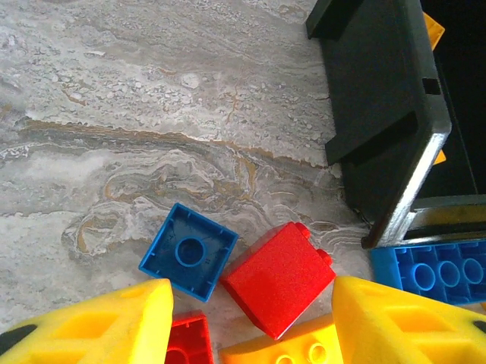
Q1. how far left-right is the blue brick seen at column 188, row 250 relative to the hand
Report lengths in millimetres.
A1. 28 mm to the left

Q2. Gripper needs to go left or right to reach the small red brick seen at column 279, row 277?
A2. right

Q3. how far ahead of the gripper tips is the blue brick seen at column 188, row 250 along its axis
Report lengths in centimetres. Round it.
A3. around 4 cm

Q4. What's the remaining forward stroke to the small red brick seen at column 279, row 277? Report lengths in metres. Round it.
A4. around 0.03 m

